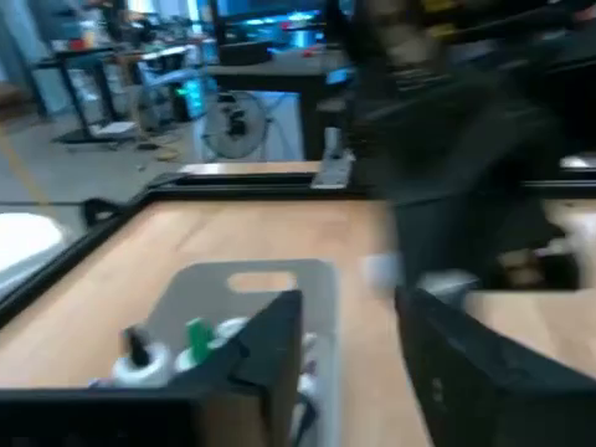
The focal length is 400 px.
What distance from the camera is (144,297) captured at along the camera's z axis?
45.2 cm

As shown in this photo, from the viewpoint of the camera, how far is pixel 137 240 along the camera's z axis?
0.579 meters

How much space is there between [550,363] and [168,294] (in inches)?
11.72

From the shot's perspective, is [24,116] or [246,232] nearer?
[246,232]

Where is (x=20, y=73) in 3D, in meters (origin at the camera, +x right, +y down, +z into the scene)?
(-3.479, -1.878, 5.122)

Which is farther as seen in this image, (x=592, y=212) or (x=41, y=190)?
(x=41, y=190)

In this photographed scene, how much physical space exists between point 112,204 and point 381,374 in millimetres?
496

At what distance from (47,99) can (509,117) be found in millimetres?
6211

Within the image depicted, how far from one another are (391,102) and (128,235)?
1.722 ft

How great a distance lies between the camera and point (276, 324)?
0.082 meters

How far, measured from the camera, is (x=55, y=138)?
15.758 feet

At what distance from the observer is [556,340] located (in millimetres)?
332

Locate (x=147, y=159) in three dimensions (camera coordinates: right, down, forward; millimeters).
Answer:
(-1431, -607, 3864)

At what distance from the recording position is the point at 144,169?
3.599m

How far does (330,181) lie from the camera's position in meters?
0.638

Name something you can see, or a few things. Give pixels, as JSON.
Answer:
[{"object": "tray", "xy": [251, 284]}]

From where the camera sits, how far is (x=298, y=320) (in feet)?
0.301

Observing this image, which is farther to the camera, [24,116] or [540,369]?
[24,116]
